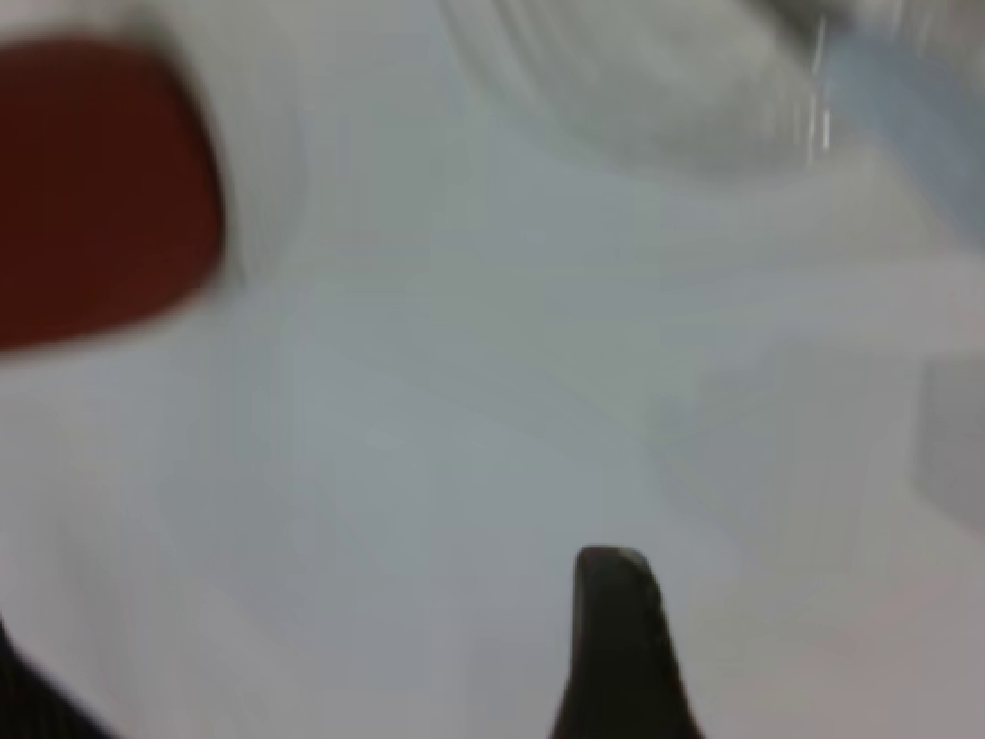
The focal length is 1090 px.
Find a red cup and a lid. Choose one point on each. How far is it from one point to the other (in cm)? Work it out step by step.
Red cup: pixel (35, 191), depth ≈ 27.8 cm
Lid: pixel (626, 47), depth ≈ 17.7 cm
Difference in the image plane ≈ 13.1 cm
Depth difference = 27.8 − 17.7 = 10.1 cm
Total distance = √(difference in the image plane² + depth difference²) = √(13.1² + 10.1²) = 16.5 cm
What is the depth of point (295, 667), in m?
0.390
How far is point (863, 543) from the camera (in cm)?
17.0
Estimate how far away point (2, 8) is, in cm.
42.3
